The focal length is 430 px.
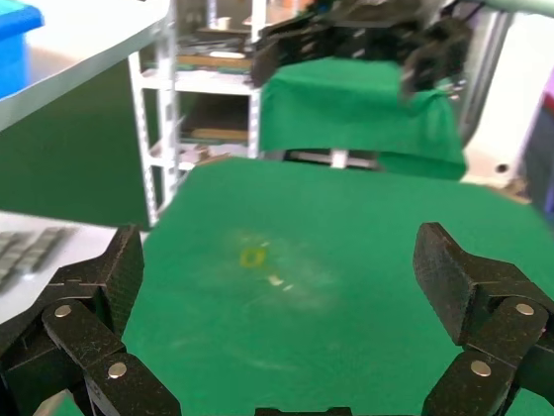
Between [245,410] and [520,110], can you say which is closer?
[245,410]

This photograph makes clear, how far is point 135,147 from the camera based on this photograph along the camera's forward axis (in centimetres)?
259.2

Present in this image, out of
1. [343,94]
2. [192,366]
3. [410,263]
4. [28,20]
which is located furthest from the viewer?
[343,94]

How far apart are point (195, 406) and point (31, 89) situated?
1.065 ft

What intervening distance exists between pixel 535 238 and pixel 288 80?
2.679ft

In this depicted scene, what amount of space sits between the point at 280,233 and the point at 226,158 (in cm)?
25.1

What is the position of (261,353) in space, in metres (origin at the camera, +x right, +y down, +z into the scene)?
(-0.018, 0.160, 0.473)

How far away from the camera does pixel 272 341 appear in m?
0.488

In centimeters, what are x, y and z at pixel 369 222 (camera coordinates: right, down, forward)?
(14.6, 2.3, 70.0)

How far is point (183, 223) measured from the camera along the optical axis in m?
0.656

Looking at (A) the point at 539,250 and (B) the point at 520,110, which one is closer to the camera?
(A) the point at 539,250

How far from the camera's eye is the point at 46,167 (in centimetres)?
232.0

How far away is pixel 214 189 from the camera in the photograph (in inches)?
29.29

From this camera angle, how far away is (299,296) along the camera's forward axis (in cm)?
54.8

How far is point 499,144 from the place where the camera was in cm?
212.1

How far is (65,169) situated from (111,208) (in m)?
0.497

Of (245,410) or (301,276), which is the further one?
(301,276)

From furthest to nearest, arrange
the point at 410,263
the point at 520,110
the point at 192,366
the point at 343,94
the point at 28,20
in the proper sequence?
the point at 520,110 > the point at 343,94 > the point at 410,263 > the point at 192,366 > the point at 28,20

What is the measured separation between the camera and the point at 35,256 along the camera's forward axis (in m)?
0.725

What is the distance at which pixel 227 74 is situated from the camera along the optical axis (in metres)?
1.656

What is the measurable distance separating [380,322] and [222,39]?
5.333 ft

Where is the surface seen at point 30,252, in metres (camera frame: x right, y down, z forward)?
(-0.438, 0.078, 0.732)

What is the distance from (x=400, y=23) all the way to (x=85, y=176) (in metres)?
2.237
